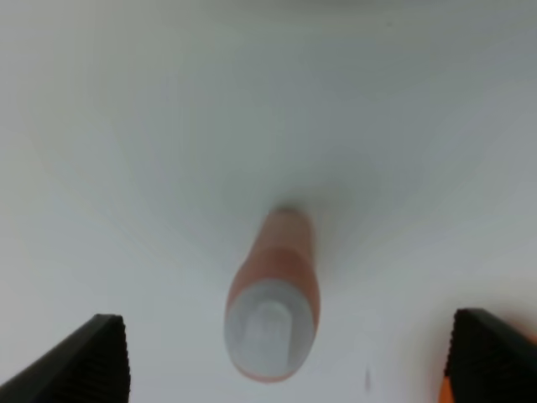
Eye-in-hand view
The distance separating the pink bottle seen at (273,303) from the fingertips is 0.042 m.
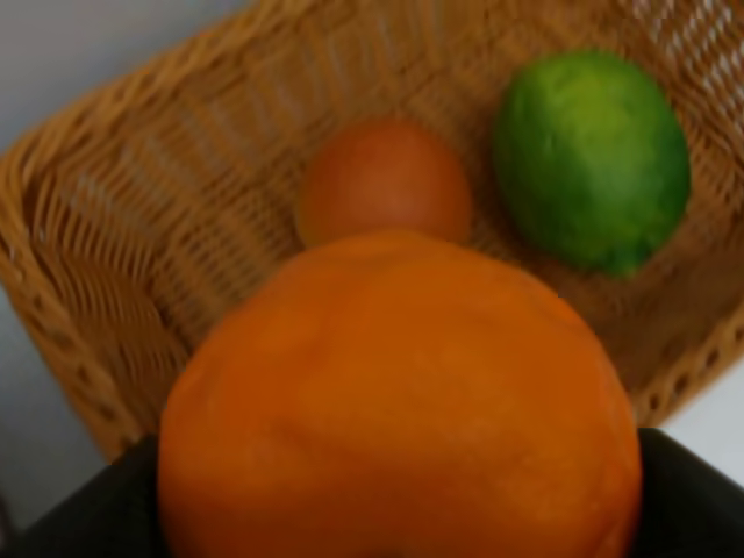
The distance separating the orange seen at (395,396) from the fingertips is 0.040 m.
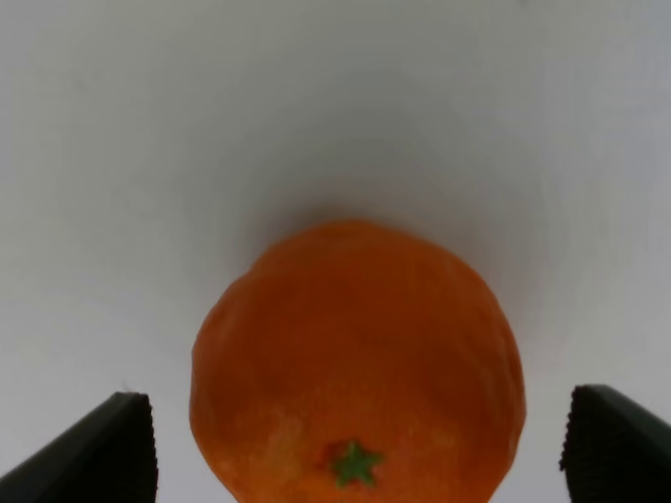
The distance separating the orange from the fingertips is 0.010 m.
